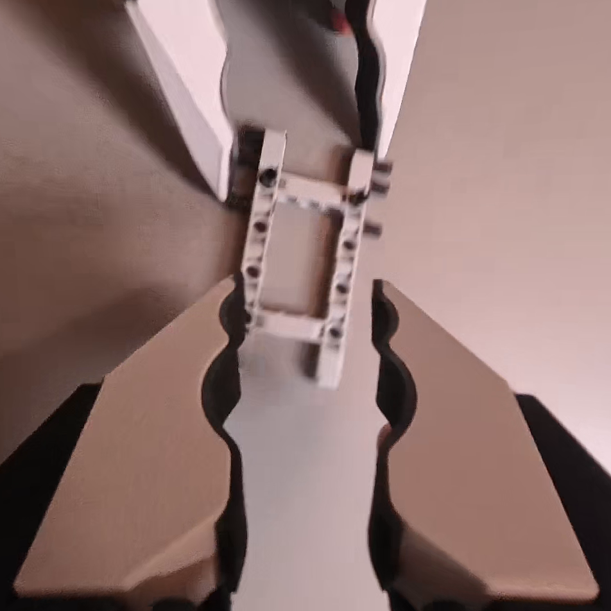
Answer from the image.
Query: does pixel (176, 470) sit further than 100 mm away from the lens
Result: No.
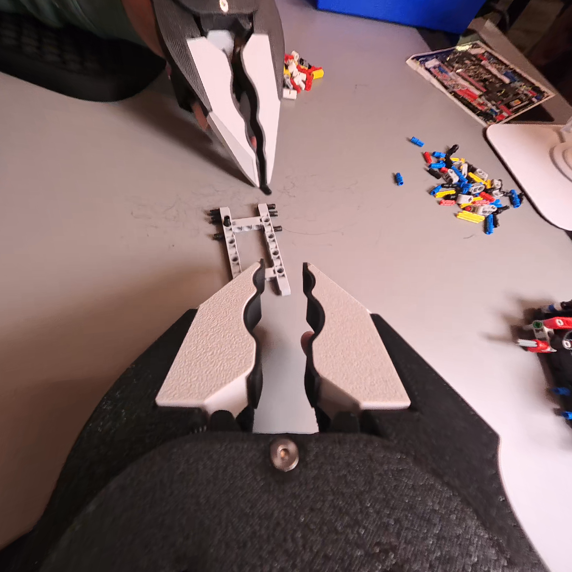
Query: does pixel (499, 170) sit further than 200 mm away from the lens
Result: Yes.
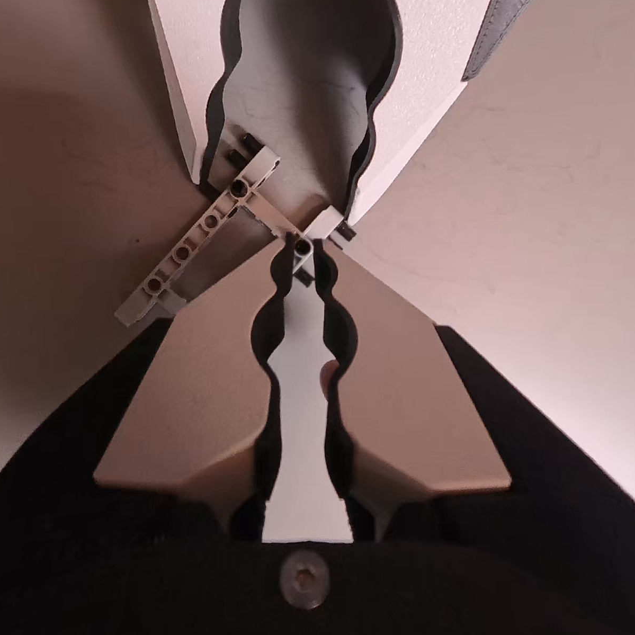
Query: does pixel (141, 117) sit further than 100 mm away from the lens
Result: Yes.
